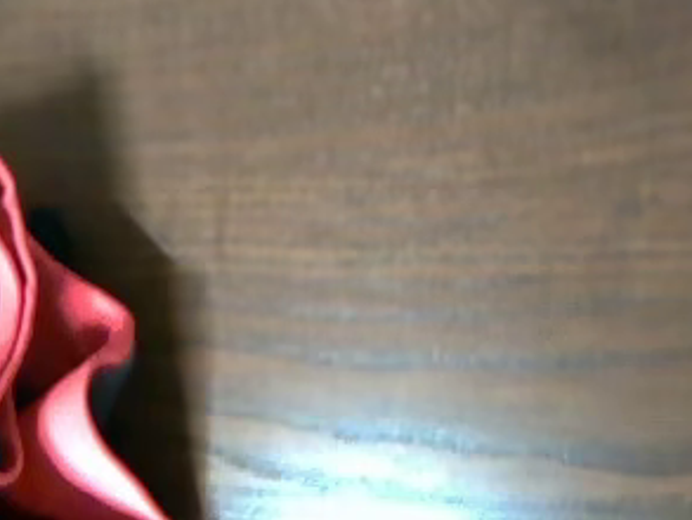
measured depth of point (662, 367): 24.2 centimeters
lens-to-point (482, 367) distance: 25.8 centimeters
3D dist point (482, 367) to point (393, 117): 9.0 centimeters
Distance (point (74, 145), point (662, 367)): 22.8 centimeters
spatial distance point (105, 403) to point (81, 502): 3.5 centimeters
